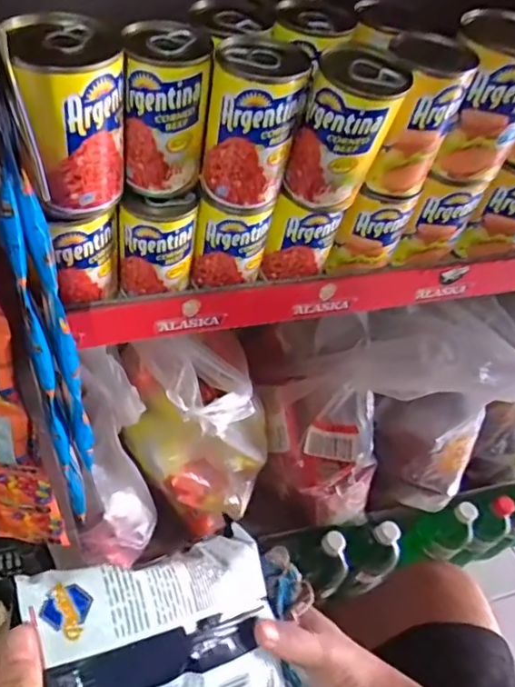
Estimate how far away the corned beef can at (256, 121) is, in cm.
33.9
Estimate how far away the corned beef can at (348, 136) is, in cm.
34.3
